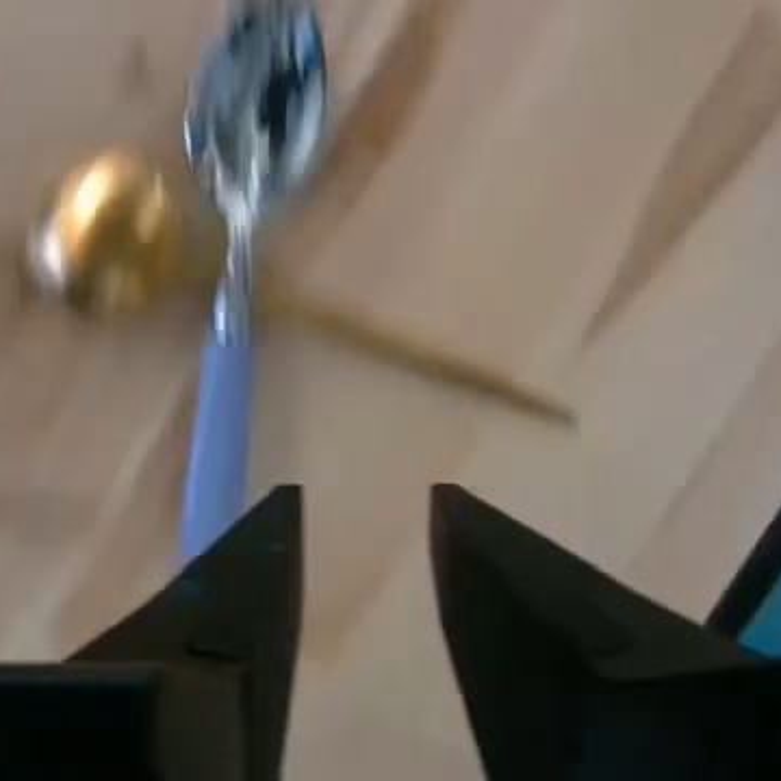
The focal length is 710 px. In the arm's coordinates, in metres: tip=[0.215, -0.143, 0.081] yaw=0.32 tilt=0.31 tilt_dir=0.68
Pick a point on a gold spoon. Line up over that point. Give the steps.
Gold spoon: pixel (113, 228)
Where the gripper would land: (254, 394)
Gap right in the image ≈ -0.034 m
Gap up in the image ≈ 0.044 m
Image right, in the arm's axes = (cos(yaw), sin(yaw)) = (cos(0.32), sin(0.32)) = (0.949, 0.315)
Image up, in the arm's axes = (-sin(yaw), cos(yaw)) = (-0.315, 0.949)
Move = gap right × image right + gap up × image up = -0.034 × (0.949, 0.315) + 0.044 × (-0.315, 0.949) = (-0.046, 0.031) m
Goal = tip + move = (0.215, -0.143) + (-0.046, 0.031) = (0.169, -0.112) m
Length of the move = √((-0.046)² + 0.031²) = 0.055 m
Lined up already (within 0.02 m)? 0.055 ≥ 0.02, so no
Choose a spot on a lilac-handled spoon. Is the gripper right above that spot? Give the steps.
Lilac-handled spoon: pixel (228, 326)
Where the gripper would land: (254, 394)
Gap right in the image ≈ -0.006 m
Gap up in the image ≈ 0.019 m
Image right, in the arm's axes = (cos(yaw), sin(yaw)) = (cos(0.32), sin(0.32)) = (0.949, 0.315)
Image up, in the arm's axes = (-sin(yaw), cos(yaw)) = (-0.315, 0.949)
Move = gap right × image right + gap up × image up = -0.006 × (0.949, 0.315) + 0.019 × (-0.315, 0.949) = (-0.012, 0.016) m
Goal = tip + move = (0.215, -0.143) + (-0.012, 0.016) = (0.203, -0.127) m
Length of the move = √((-0.012)² + 0.016²) = 0.02000 m
Lined up (within 0.02 m)? 0.02000 ≥ 0.02, so no
